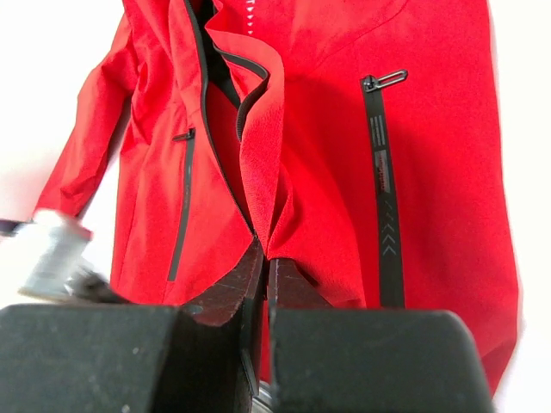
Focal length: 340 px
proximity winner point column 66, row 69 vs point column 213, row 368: Point column 213, row 368.
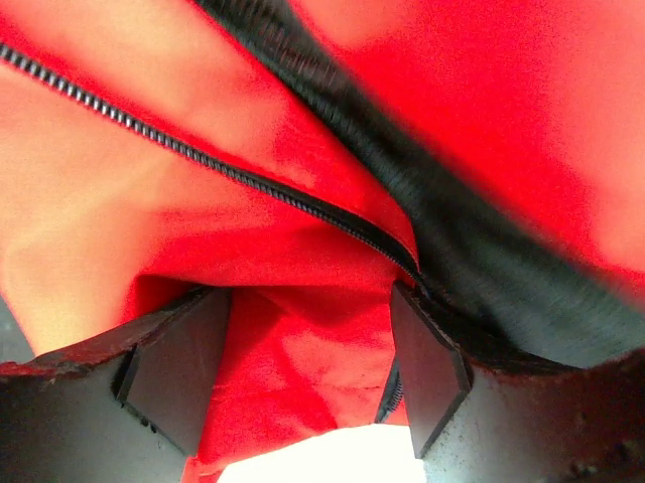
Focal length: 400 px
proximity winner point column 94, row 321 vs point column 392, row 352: Point column 94, row 321.
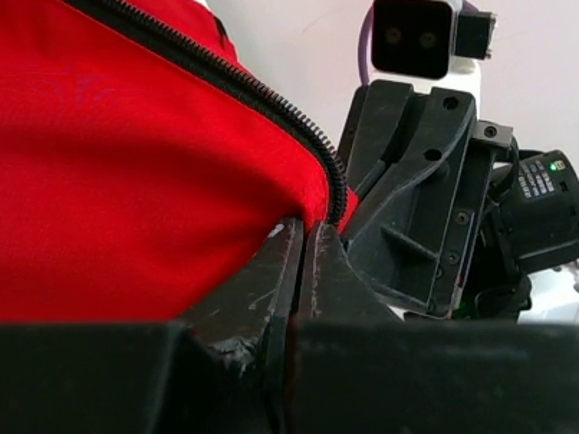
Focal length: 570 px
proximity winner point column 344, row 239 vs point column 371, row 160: Point column 344, row 239.
